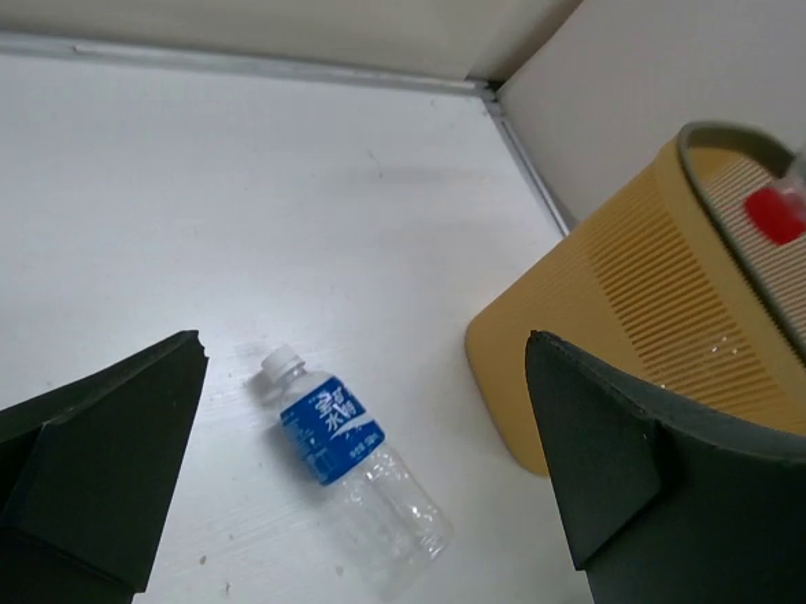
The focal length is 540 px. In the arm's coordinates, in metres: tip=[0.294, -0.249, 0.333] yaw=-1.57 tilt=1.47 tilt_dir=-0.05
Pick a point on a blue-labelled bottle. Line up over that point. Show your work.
Blue-labelled bottle: pixel (350, 467)
Spot straight below the gripper: (175, 516)
Error right in the picture ≈ 0.115 m
Error up in the picture ≈ 0.037 m
Picture right, in the arm's axes = (cos(yaw), sin(yaw)) = (cos(-1.57), sin(-1.57)) = (0.001, -1.000)
Picture up, in the arm's axes = (-sin(yaw), cos(yaw)) = (1.000, 0.001)
Move = error right * picture right + error up * picture up = 0.115 * (0.001, -1.000) + 0.037 * (1.000, 0.001) = (0.037, -0.115) m
Target = tip + move = (0.294, -0.249) + (0.037, -0.115) = (0.331, -0.364) m
Length of the move = sqrt(0.037^2 + (-0.115)^2) = 0.121 m
Lined up before the move (within 0.02 m)? 0.121 >= 0.02, so no
